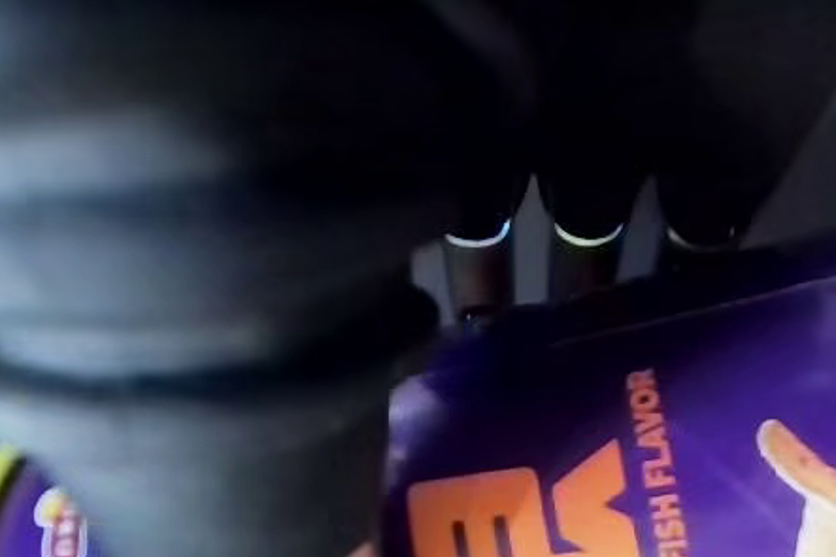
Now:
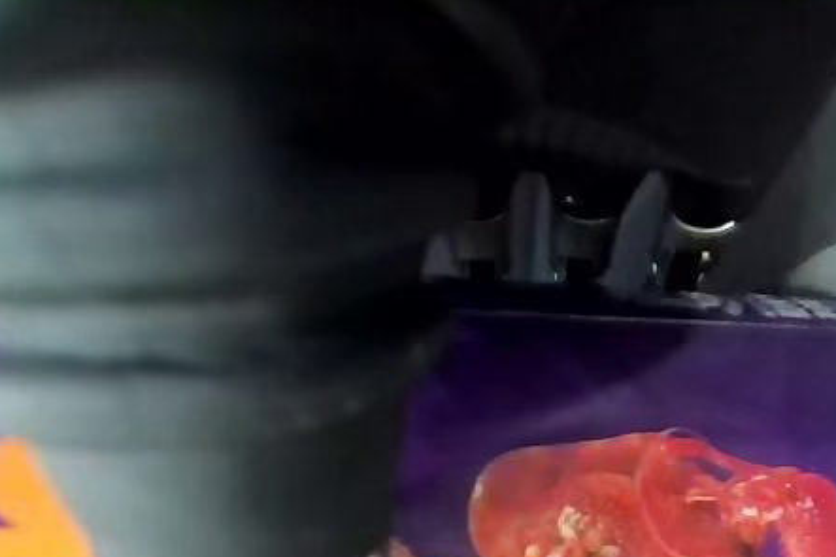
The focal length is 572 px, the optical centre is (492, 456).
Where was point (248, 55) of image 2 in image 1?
on the gripper
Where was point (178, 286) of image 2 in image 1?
on the gripper
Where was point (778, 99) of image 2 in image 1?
on the gripper
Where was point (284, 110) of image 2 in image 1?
on the gripper
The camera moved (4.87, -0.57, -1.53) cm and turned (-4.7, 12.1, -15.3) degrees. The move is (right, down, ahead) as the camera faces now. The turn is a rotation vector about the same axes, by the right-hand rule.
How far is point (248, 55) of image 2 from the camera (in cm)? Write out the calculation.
Match in image 1: it moves with the camera, so can't triangulate
Depth: about 3.9 cm
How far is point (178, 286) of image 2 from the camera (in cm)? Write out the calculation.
Match in image 1: it moves with the camera, so can't triangulate
Depth: about 4.3 cm
